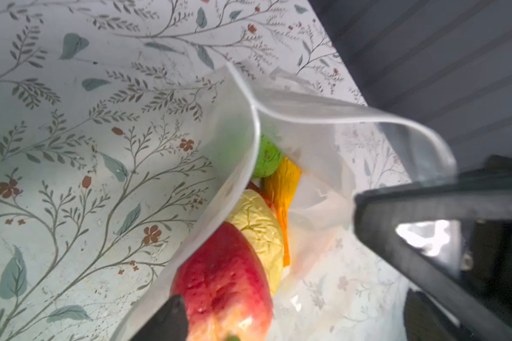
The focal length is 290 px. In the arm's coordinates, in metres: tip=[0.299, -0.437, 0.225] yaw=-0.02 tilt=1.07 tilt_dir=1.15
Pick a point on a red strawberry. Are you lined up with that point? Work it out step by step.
Red strawberry: pixel (226, 292)
Going straight down, the gripper lands at: (207, 309)
Offset right in the picture ≈ 0.009 m
Offset up in the picture ≈ 0.007 m
Picture right, in the arm's axes = (cos(yaw), sin(yaw)) = (cos(-0.02), sin(-0.02)) = (1.000, -0.020)
Picture up, in the arm's axes = (-sin(yaw), cos(yaw)) = (0.020, 1.000)
Move = offset right × picture right + offset up × picture up = 0.009 × (1.000, -0.020) + 0.007 × (0.020, 1.000) = (0.009, 0.007) m
Target = tip + move = (0.299, -0.437) + (0.009, 0.007) = (0.308, -0.430) m
Distance to move = √(0.009² + 0.007²) = 0.011 m
Lined up (within 0.02 m)? 0.011 < 0.02, so yes
